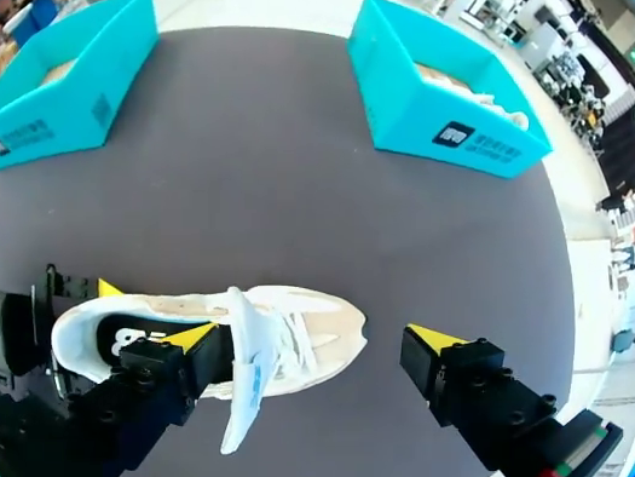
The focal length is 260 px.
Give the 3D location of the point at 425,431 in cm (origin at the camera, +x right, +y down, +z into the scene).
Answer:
(15.2, 27.0, 25.7)

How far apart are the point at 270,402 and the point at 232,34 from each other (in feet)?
2.021

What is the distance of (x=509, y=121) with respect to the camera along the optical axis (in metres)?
0.269

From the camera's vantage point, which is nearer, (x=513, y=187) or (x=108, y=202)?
(x=108, y=202)

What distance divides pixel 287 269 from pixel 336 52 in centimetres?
43.4

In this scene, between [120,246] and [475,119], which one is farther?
[475,119]

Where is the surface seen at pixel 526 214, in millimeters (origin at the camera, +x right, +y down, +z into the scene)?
(471, -52, 429)

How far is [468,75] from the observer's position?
0.479 metres

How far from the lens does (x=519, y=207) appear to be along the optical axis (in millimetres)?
427

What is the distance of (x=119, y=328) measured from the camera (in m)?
0.178

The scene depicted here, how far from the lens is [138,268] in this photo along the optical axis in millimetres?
236

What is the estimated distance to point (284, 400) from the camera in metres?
0.237

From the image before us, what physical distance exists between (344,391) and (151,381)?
0.833 ft

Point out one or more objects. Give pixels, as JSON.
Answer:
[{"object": "white tongue", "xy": [246, 361]}]

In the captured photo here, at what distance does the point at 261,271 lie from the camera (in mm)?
271

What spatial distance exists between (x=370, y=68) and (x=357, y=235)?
27.3 cm

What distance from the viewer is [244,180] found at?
294 millimetres

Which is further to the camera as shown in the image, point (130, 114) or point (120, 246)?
point (130, 114)
